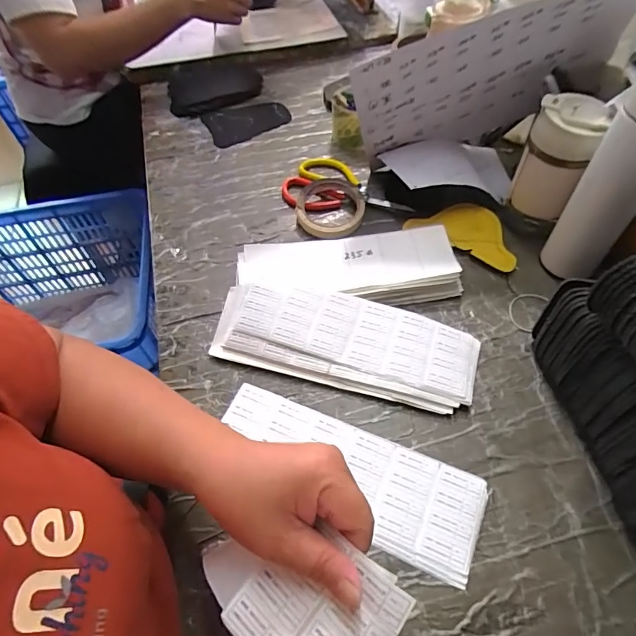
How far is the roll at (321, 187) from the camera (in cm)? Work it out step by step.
Endpoints: (295, 209), (365, 209)
Physical span ≈ 9.8 cm
Span in the image = 365 - 295 = 70 px
Focal length ≈ 430 px
Depth = focal length × physical span / span in the image = 430 × 9.8 / 70 = 60.2 cm
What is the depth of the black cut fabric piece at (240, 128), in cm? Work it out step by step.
Endpoints: (209, 132), (288, 110)
Physical span ≈ 14.3 cm
Span in the image = √((288 - 209)² + (132 - 110)²) = 82 px
Depth = focal length × physical span / span in the image = 430 × 14.3 / 82 = 75.0 cm
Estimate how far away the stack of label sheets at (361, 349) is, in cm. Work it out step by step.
Endpoints: (222, 311), (476, 375)
Physical span ≈ 28.5 cm
Span in the image = √((476 - 222)² + (375 - 311)²) = 262 px
Depth = focal length × physical span / span in the image = 430 × 28.5 / 262 = 46.8 cm
